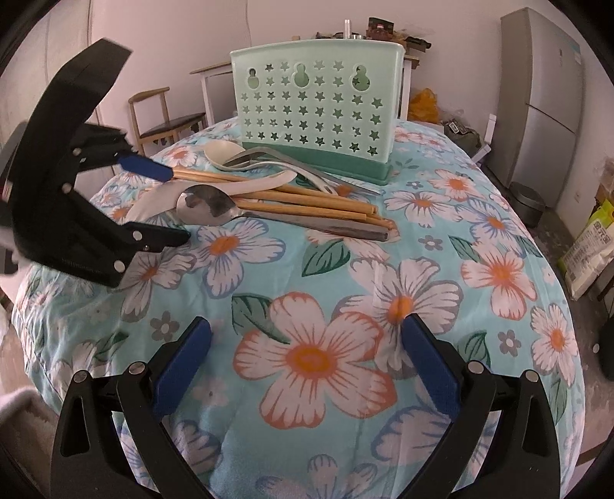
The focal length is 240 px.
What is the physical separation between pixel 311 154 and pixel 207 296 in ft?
0.604

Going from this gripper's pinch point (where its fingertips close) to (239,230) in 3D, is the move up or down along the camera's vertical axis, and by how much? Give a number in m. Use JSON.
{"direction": "up", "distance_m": 0.052}

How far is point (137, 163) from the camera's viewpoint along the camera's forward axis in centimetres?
15.7

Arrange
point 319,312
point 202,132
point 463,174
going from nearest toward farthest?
point 319,312, point 463,174, point 202,132

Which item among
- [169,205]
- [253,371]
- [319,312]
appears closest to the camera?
[253,371]

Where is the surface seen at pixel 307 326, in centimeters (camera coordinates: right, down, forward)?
(0.2, 3.3, 10.5)

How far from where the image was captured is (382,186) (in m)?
0.210

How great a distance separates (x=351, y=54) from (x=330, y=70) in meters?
0.027

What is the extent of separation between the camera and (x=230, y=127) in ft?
1.138

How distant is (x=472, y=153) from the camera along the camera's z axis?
4.963ft

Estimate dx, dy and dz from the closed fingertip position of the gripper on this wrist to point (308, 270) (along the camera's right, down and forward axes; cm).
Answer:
(0.1, -2.7, 0.2)

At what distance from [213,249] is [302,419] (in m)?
0.112

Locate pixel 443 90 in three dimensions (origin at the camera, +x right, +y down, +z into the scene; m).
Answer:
(1.205, -1.419, 1.410)

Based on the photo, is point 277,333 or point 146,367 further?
point 277,333

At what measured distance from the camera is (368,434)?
0.067 meters

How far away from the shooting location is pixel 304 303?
4.51 inches

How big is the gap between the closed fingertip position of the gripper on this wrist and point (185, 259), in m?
0.084

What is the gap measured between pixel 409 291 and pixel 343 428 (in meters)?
0.078

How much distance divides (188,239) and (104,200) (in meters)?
0.185

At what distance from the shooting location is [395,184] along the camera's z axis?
21.4cm

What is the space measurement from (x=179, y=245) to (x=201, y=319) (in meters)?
0.073

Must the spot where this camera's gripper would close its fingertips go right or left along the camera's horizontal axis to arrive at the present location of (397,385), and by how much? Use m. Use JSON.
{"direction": "right", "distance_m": 0.038}

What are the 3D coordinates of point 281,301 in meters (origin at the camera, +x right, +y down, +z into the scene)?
(-0.011, 0.024, 0.116)

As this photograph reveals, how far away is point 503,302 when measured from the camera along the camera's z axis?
0.105 metres

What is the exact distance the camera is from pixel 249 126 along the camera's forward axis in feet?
0.809
